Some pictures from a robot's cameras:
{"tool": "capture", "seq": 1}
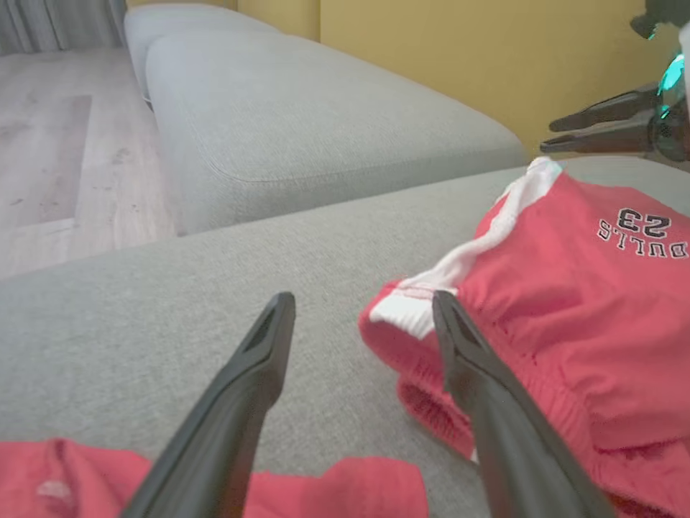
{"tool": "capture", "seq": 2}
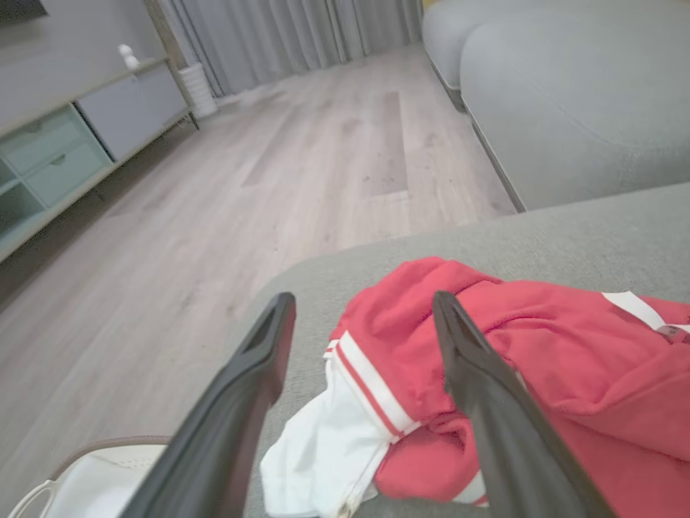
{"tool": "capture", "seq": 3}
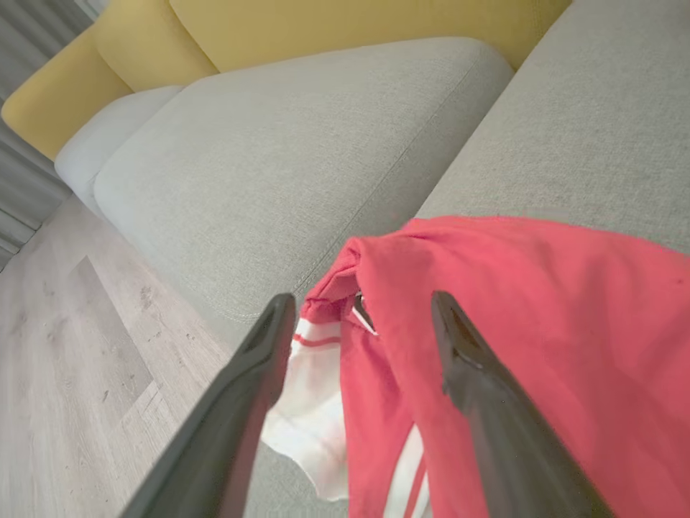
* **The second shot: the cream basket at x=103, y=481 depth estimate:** 539 millimetres
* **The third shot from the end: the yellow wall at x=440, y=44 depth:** 813 millimetres
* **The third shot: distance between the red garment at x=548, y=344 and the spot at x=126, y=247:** 1763 millimetres
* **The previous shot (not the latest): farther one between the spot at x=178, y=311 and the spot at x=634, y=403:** the spot at x=178, y=311
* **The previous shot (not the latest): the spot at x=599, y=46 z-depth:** 664 millimetres
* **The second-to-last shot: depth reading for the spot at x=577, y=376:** 142 millimetres
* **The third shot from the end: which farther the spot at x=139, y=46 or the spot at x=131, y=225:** the spot at x=139, y=46
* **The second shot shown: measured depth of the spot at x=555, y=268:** 259 millimetres
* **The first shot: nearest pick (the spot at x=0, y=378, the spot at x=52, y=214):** the spot at x=0, y=378
